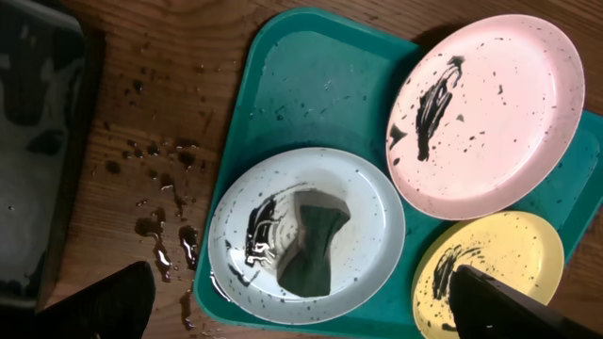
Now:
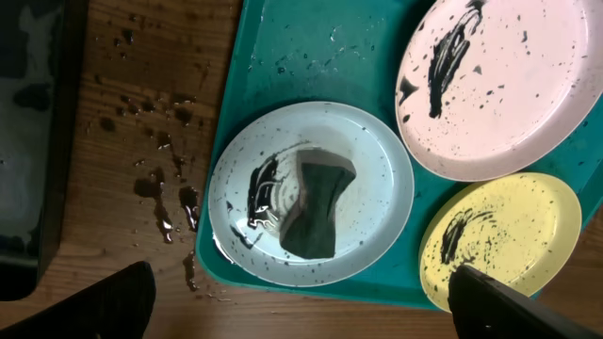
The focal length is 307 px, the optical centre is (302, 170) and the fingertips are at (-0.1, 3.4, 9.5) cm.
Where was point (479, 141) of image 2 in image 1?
[464, 182]
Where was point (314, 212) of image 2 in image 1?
[312, 251]
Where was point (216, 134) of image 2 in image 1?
[218, 176]
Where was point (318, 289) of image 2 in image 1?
[314, 327]
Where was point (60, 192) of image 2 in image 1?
[62, 232]
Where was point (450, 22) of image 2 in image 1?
[434, 76]
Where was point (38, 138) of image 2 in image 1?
[47, 183]
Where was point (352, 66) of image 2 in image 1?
[346, 114]
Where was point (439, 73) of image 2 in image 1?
[425, 121]
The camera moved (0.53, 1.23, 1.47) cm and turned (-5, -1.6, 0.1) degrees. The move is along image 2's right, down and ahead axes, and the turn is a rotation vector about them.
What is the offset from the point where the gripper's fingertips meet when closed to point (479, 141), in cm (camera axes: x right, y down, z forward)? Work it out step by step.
Same point in image 1: (464, 182)
Lens distortion: small
With the camera's turn undone = (464, 182) rotated by (5, 1.6, -0.1) degrees = (475, 155)
Disparity in y = 155 - 141 = 14 px
Pixels from centre = 155 - 170 = -15 px
Depth = (focal length * move down - pixels from centre * move ahead) / disparity = (307 * 1.23 - (-15) * 1.47) / 14 = (377.61 - (-22.05)) / 14 = 399.66 / 14 = 28.5 cm
Right of the camera = (x - centre x) * depth / focal length = (479 - 302) * 28.5 / 307 = 16.4 cm
Down from the camera = (y - centre y) * depth / focal length = (141 - 170) * 28.5 / 307 = -2.7 cm
From the fingertips = (right, down, depth) - fingertips = (16.4, -2.7, 28.5) - (-0.1, 3.4, 9.5) = (16.5, -6.1, 19.0) cm
Is that point where the fingertips would close? no
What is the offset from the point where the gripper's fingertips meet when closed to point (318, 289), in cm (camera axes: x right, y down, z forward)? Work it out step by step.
Same point in image 1: (314, 327)
Lens distortion: small
With the camera's turn undone = (314, 327) rotated by (5, 1.6, -0.1) degrees = (322, 295)
Disparity in y = 295 - 289 = 6 px, too small to triangulate
Depth by eye ≈ 33.0 cm
Right of the camera = (x - centre x) * depth / focal length = (318 - 302) * 33.0 / 307 = 1.7 cm
Down from the camera = (y - centre y) * depth / focal length = (289 - 170) * 33.0 / 307 = 12.8 cm
From the fingertips = (right, down, depth) - fingertips = (1.7, 12.8, 33.0) - (-0.1, 3.4, 9.5) = (1.8, 9.4, 23.5) cm
Is that point where the fingertips would close? no
